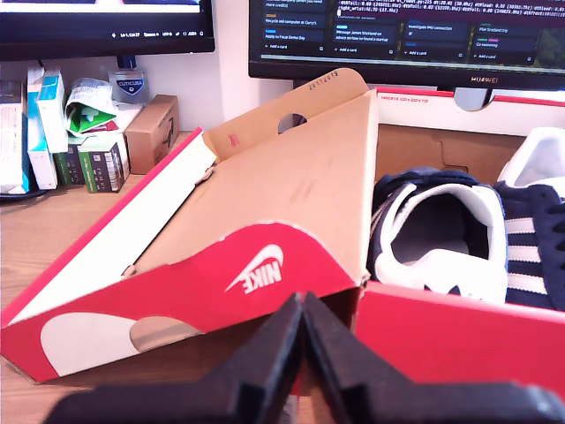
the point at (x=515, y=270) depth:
28.3 centimetres
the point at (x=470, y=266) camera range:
19.7 centimetres
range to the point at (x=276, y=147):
42.3 centimetres
